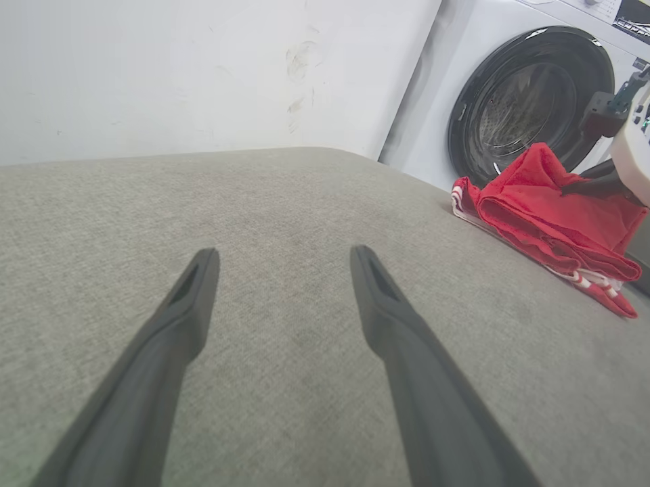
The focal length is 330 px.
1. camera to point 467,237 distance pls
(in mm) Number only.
336
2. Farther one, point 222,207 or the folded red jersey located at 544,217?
folded red jersey located at 544,217
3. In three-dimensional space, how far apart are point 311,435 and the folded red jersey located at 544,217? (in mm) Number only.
323
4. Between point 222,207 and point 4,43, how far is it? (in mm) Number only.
319
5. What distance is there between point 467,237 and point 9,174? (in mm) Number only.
373
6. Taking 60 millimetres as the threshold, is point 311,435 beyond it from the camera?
yes
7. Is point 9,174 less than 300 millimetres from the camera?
yes
